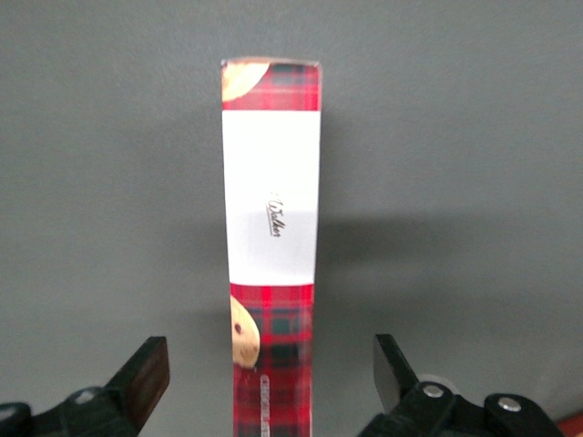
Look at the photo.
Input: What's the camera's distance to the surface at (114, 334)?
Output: 23.6cm.
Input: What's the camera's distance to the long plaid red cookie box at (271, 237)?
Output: 14.1cm.
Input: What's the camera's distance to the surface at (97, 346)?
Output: 23.7cm.
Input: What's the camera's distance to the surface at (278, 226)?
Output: 14.0cm.
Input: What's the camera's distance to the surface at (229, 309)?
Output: 23.6cm.
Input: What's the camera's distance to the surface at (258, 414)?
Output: 15.8cm.
